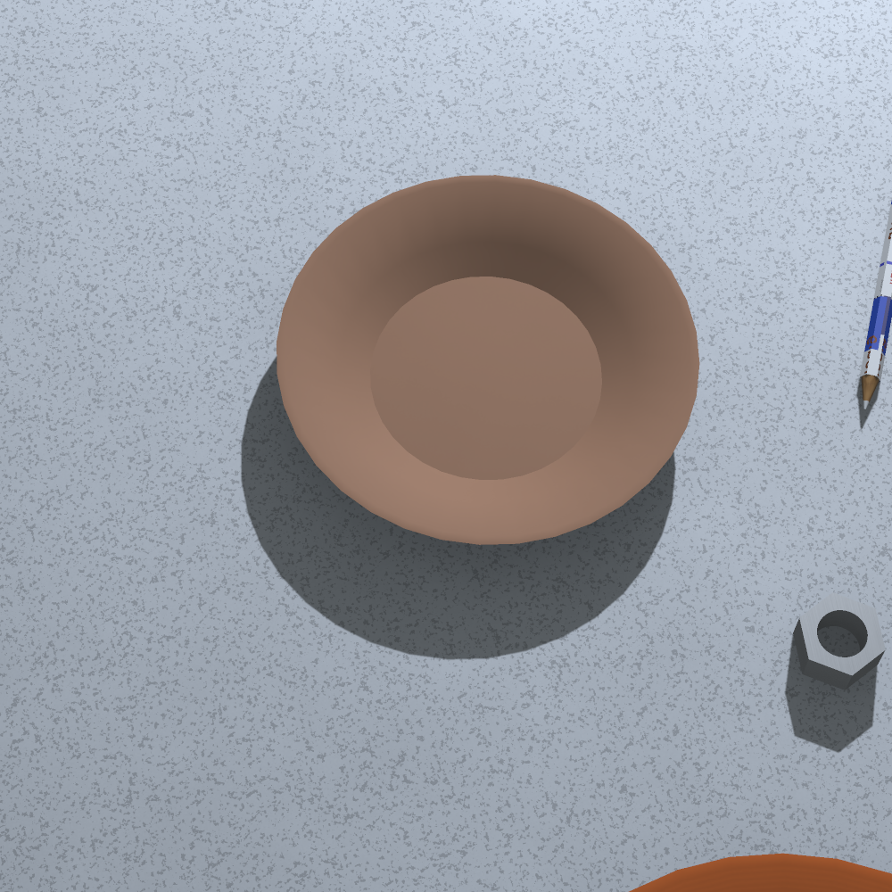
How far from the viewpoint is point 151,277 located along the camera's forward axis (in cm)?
82.4

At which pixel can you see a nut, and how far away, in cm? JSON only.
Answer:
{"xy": [848, 620], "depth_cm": 76.2}

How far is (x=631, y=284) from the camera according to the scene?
0.81 meters

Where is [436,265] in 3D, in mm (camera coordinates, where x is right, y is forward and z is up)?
(-3, 821, 64)

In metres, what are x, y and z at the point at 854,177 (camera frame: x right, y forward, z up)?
(0.151, 0.851, 0.099)

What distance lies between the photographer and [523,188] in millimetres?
821

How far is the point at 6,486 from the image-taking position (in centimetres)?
78.5

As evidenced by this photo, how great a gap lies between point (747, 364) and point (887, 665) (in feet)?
0.40

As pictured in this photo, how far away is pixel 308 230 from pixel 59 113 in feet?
0.35

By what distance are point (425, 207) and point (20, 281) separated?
14.7 cm

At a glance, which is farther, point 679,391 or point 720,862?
point 679,391

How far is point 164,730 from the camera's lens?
2.451 ft

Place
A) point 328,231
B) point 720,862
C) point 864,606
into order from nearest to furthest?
1. point 720,862
2. point 864,606
3. point 328,231

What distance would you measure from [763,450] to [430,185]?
0.15 m

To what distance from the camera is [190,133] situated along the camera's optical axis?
0.85 meters

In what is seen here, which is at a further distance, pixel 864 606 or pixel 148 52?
pixel 148 52

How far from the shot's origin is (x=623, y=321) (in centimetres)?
80.9

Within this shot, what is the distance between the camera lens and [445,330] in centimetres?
81.3
